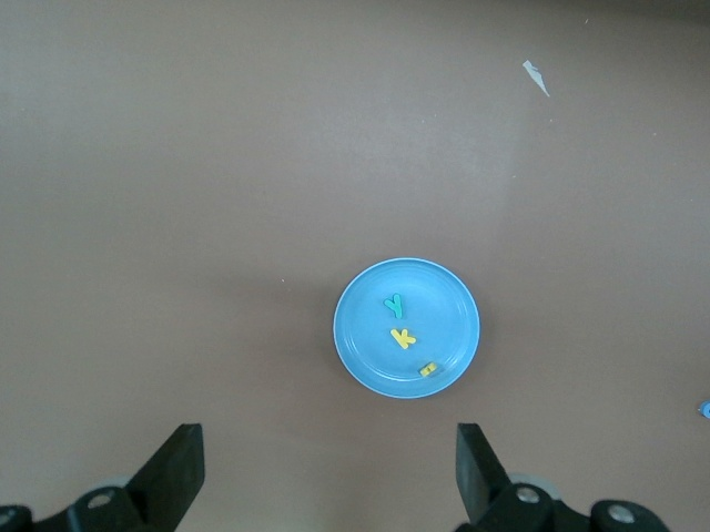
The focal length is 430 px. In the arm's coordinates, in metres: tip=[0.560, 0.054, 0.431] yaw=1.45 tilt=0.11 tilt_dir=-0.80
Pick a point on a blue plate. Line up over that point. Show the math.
Blue plate: pixel (405, 315)
Where the gripper would land: (373, 260)
Gap right in the image ≈ 0.044 m
Gap up in the image ≈ -0.077 m
Image right, in the arm's axes = (cos(yaw), sin(yaw)) = (cos(1.45), sin(1.45)) = (0.121, 0.993)
Image up, in the arm's axes = (-sin(yaw), cos(yaw)) = (-0.993, 0.121)
Move = gap right * image right + gap up * image up = 0.044 * (0.121, 0.993) + (-0.077) * (-0.993, 0.121) = (0.082, 0.034) m
Goal = tip + move = (0.560, 0.054) + (0.082, 0.034) = (0.642, 0.088) m
Length of the move = sqrt(0.082^2 + 0.034^2) = 0.089 m
Lined up to begin with (within 0.02 m)? 0.089 >= 0.02, so no
